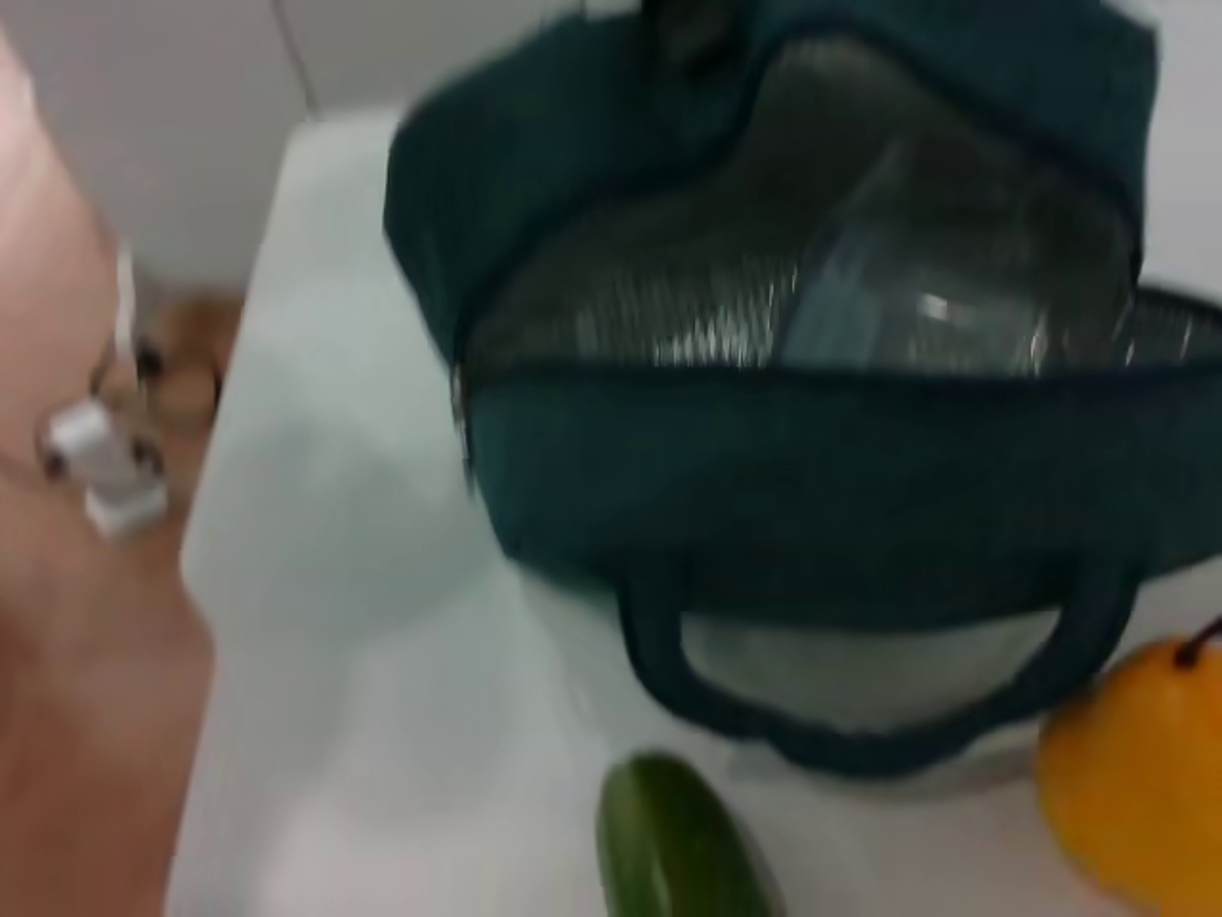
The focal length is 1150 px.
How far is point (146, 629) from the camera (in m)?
1.643
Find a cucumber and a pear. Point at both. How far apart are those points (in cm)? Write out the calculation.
Cucumber: pixel (680, 849), depth ≈ 30.1 cm
Pear: pixel (1135, 784), depth ≈ 29.6 cm
Difference across the image ≈ 11.6 cm
Depth difference = 30.1 - 29.6 = 0.5 cm
Straight-line distance = sqrt(difference across the image^2 + depth difference^2) = sqrt(11.6^2 + 0.5^2) = 11.6 cm
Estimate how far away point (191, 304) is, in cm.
214.0
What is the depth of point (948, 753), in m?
0.326
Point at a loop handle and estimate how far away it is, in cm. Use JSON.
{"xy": [860, 696], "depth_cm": 37.0}
